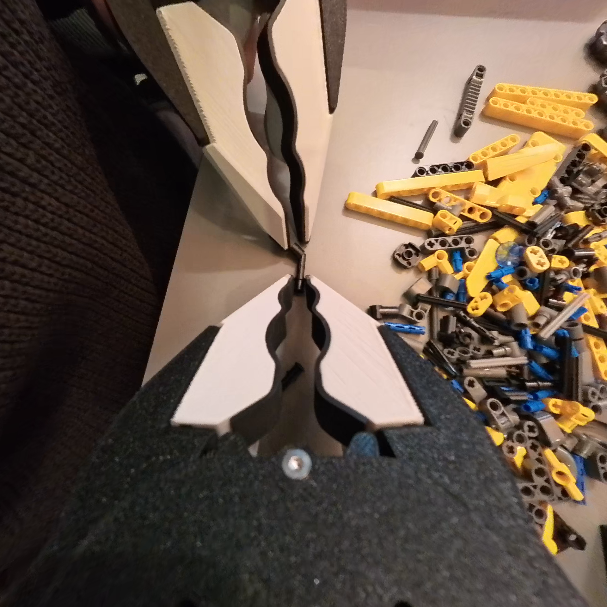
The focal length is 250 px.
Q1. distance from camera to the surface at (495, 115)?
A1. 18.1 cm.

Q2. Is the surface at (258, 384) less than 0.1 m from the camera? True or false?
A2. True.

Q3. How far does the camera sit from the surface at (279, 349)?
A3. 14.8 cm.

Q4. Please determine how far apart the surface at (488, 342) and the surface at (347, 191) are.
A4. 12.6 cm.

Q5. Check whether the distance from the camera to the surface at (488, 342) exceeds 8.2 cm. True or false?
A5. True.

